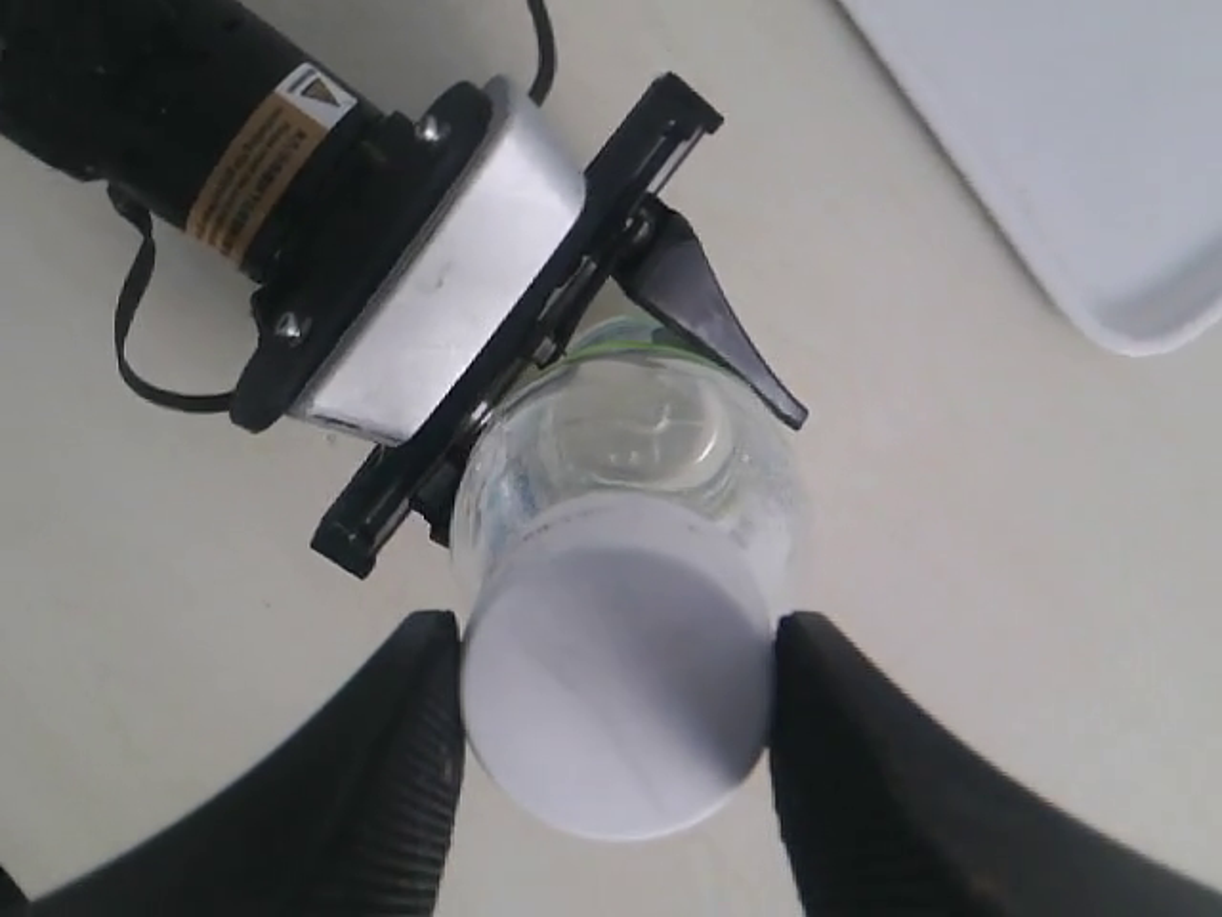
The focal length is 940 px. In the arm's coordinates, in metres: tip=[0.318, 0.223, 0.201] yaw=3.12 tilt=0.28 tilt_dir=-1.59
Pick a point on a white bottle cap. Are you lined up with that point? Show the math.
White bottle cap: at (615, 692)
Where the gripper would land: (602, 461)
Error right in the picture ≈ -0.001 m
Error up in the picture ≈ 0.006 m, after correcting for the viewing angle (in raw pixels, the point is below the landing spot)
Picture right, in the arm's axes = (cos(yaw), sin(yaw)) = (cos(3.12), sin(3.12)) = (-1.000, 0.022)
Picture up, in the arm's axes = (-sin(yaw), cos(yaw)) = (-0.022, -1.000)
Move = error right × picture right + error up × picture up = -0.001 × (-1.000, 0.022) + 0.006 × (-0.022, -1.000) = (0.001, -0.006) m
Target = tip + move = (0.318, 0.223) + (0.001, -0.006) = (0.319, 0.217) m
Length of the move = √(0.001² + (-0.006)²) = 0.006 m
Lined up (within 0.02 m)? 0.006 < 0.02, so yes
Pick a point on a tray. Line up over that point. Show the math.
Tray: at (1089, 134)
Where the gripper would land: (602, 461)
Error right in the picture ≈ 0.179 m
Error up in the picture ≈ 0.125 m
Picture right, in the arm's axes = (cos(yaw), sin(yaw)) = (cos(3.12), sin(3.12)) = (-1.000, 0.022)
Picture up, in the arm's axes = (-sin(yaw), cos(yaw)) = (-0.022, -1.000)
Move = error right × picture right + error up × picture up = 0.179 × (-1.000, 0.022) + 0.125 × (-0.022, -1.000) = (-0.182, -0.121) m
Target = tip + move = (0.318, 0.223) + (-0.182, -0.121) = (0.136, 0.102) m
Length of the move = √((-0.182)² + (-0.121)²) = 0.219 m
Lined up to begin with (within 0.02 m)? 0.219 ≥ 0.02, so no
